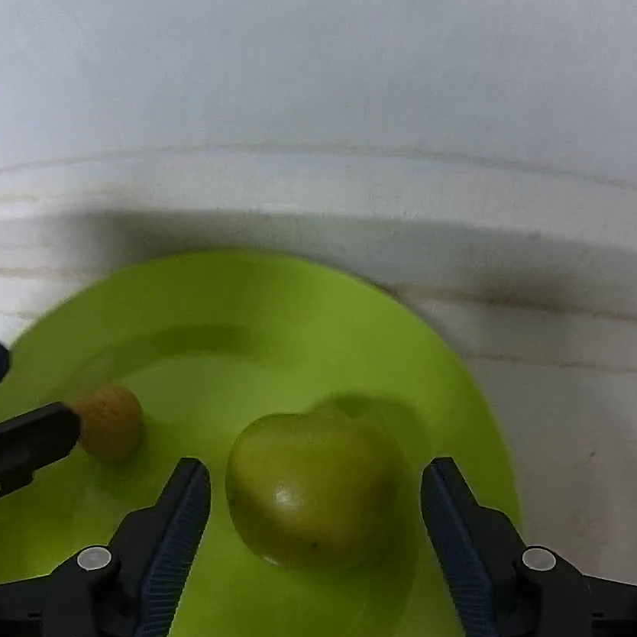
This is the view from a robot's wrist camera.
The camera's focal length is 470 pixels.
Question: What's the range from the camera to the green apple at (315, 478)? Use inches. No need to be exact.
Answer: 5in

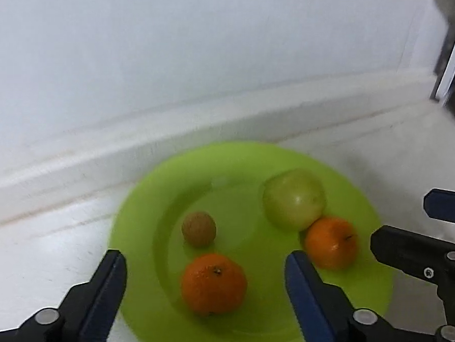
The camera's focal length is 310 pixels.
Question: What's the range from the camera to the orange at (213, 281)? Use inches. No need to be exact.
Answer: 7in

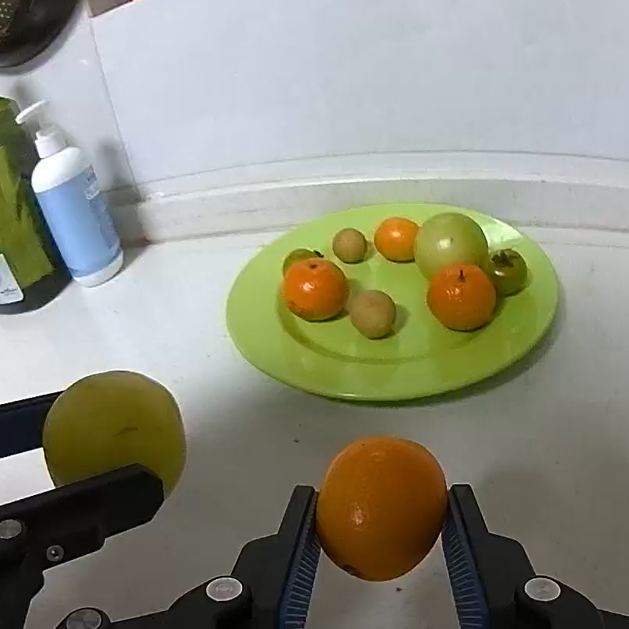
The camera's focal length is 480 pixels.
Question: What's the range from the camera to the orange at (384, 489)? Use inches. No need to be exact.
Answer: 4in

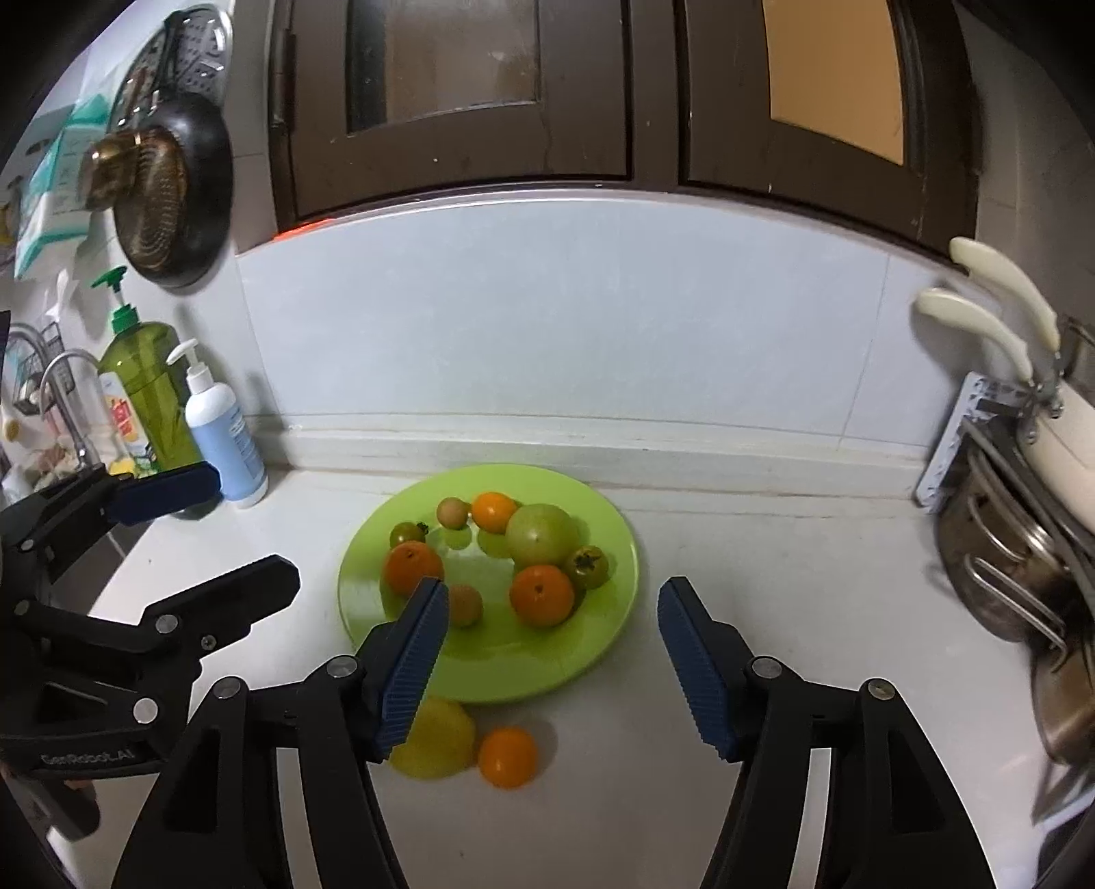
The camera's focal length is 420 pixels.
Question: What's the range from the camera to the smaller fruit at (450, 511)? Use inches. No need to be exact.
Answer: 13in

